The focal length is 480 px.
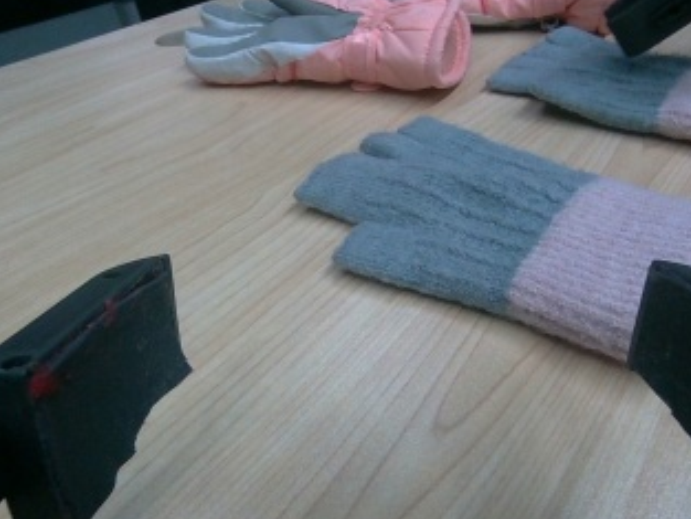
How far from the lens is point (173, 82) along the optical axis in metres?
0.353

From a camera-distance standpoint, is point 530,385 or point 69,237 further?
point 69,237

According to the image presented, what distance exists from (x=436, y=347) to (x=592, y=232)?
6.7 centimetres

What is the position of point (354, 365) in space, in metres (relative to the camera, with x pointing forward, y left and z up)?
(0.152, -0.003, -0.034)

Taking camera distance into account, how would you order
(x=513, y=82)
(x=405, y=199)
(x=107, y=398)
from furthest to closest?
1. (x=513, y=82)
2. (x=405, y=199)
3. (x=107, y=398)

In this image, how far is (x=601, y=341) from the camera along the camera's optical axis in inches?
5.45

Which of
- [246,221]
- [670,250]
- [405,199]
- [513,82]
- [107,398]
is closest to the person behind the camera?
[107,398]

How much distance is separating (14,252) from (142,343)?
17.2 centimetres

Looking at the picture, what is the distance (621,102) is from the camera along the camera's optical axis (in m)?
0.251

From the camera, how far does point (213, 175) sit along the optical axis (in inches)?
9.80

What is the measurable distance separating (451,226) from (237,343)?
89mm

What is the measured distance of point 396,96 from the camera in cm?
30.1

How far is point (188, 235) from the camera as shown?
212 millimetres

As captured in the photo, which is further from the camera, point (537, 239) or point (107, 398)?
point (537, 239)

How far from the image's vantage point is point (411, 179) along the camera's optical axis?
204mm

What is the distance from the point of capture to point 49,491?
63 millimetres

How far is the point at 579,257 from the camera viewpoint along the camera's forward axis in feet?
0.505

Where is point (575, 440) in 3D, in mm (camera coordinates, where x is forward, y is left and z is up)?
(127, -62, -49)

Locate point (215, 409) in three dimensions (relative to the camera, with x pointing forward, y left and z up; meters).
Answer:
(0.144, 0.039, -0.045)

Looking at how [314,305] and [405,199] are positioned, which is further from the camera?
[405,199]

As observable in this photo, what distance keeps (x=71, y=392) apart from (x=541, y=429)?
0.115 m

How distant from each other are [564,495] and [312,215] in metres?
0.143

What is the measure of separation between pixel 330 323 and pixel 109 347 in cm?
9.7
